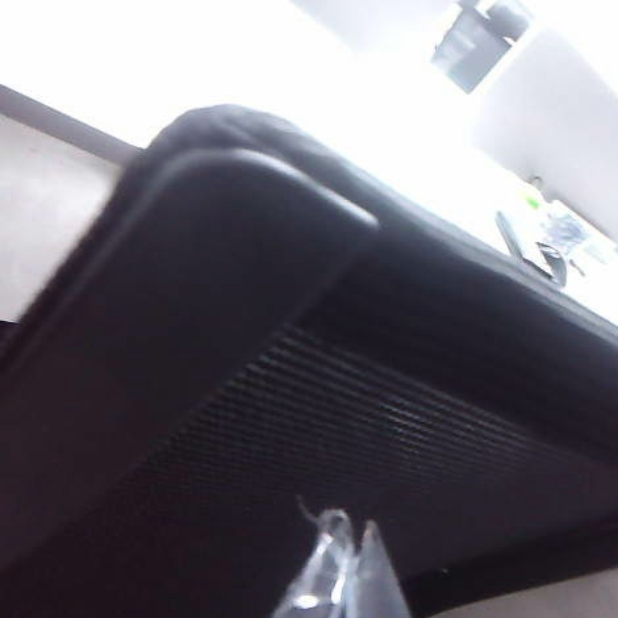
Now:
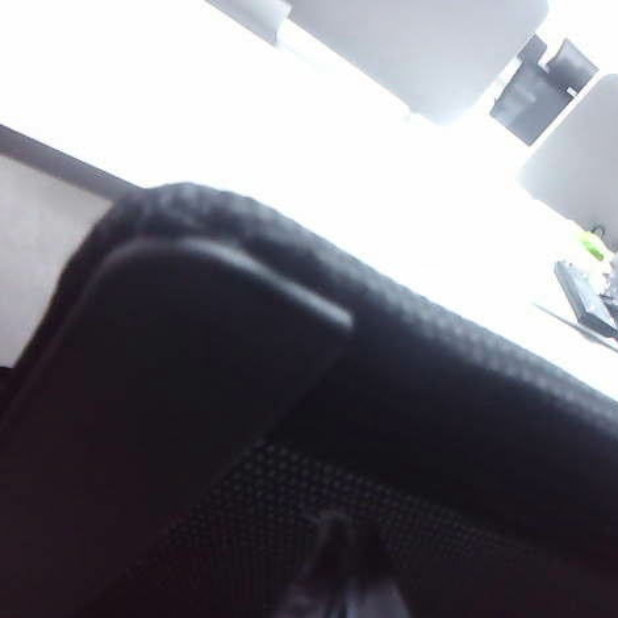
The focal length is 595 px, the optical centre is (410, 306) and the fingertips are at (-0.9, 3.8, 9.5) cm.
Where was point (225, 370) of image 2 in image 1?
[262, 261]
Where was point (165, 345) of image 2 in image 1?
[213, 238]
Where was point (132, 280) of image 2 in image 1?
[190, 180]
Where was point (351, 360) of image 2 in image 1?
[371, 257]
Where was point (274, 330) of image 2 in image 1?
[306, 227]
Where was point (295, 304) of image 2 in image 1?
[329, 206]
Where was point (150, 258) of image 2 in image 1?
[208, 165]
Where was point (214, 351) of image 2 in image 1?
[255, 244]
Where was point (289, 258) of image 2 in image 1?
[324, 168]
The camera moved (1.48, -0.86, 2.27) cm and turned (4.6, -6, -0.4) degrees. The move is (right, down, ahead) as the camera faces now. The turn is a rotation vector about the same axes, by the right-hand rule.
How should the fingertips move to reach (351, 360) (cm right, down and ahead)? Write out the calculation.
Match in image 1: (371, 257)
Lens distortion: small
Without the rotation = (371, 257) rotated by (-4.6, 6, 0.4) degrees = (434, 305)
Disparity in x = 434 - 351 = 83 px
Pixels from centre = 434 - 410 = 24 px
Depth = (focal length × move right - pixels from centre × move ahead) / disparity = (595 × 1.48 - 24 × 2.27) / 83 = (880.6 - 54.48) / 83 = 826.12 / 83 = 10.0 cm
Right of the camera = (x - centre x) × depth / focal length = (351 - 410) × 10.0 / 595 = -1.0 cm
Down from the camera = (y - centre y) × depth / focal length = (360 - 306) × 10.0 / 595 = 0.9 cm
Offset = (right, down, depth) - fingertips = (-1.0, 0.9, 10.0) - (-0.9, 3.8, 9.5) = (-0.1, -2.9, 0.5) cm
Between the fingers? no
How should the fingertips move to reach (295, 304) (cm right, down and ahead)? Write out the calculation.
Match in image 1: (329, 206)
Lens distortion: small
Without the rotation = (329, 206) rotated by (-4.6, 6, 0.4) degrees = (393, 255)
Disparity in x = 393 - 295 = 98 px
Pixels from centre = 393 - 410 = -17 px
Depth = (focal length × move right - pixels from centre × move ahead) / disparity = (595 × 1.48 - (-17) × 2.27) / 98 = (880.6 - (-38.59)) / 98 = 919.19 / 98 = 9.4 cm
Right of the camera = (x - centre x) × depth / focal length = (295 - 410) × 9.4 / 595 = -1.8 cm
Down from the camera = (y - centre y) × depth / focal length = (304 - 306) × 9.4 / 595 = 0.0 cm
Offset = (right, down, depth) - fingertips = (-1.8, 0.0, 9.4) - (-0.9, 3.8, 9.5) = (-0.9, -3.8, -0.1) cm
Between the fingers? no
